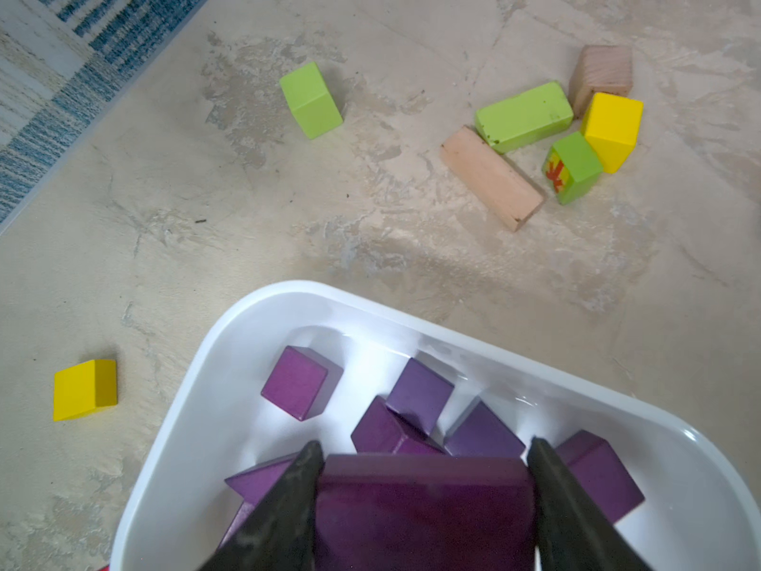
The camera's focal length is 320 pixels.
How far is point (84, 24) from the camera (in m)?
0.299
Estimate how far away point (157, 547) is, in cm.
14.8
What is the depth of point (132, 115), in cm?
27.6
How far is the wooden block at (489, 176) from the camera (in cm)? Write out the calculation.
Real size: about 7.5 cm
Edge pixels: (450, 137), (530, 216)
Apparent size = sqrt((530 - 450)^2 + (216 - 137)^2) = 112 px
Distance = focal length * real size / apparent size = 320 * 7.5 / 112 = 21.4 cm
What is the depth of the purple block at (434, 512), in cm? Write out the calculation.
Real size: about 5.6 cm
Edge pixels: (315, 512), (534, 512)
Apparent size = 534 - 315 = 219 px
Distance = focal length * real size / apparent size = 320 * 5.6 / 219 = 8.2 cm
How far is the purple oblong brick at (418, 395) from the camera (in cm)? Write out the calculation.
Real size: about 3.0 cm
Edge pixels: (396, 383), (442, 409)
Apparent size = sqrt((442 - 396)^2 + (409 - 383)^2) = 53 px
Distance = focal length * real size / apparent size = 320 * 3.0 / 53 = 18.1 cm
